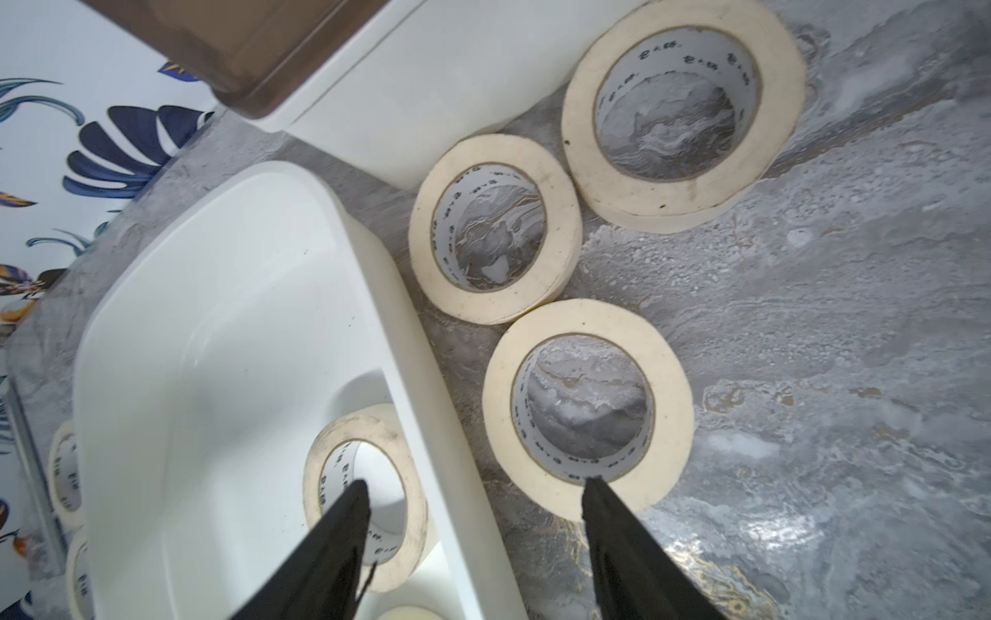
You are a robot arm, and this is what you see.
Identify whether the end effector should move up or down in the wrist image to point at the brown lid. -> up
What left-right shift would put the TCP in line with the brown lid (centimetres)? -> 9.5 centimetres left
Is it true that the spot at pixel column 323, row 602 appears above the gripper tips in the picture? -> no
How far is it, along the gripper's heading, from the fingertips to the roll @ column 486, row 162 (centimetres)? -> 17.9 centimetres
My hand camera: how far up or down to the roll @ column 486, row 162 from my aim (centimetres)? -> 6.3 centimetres up
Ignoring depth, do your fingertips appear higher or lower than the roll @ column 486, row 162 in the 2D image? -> lower
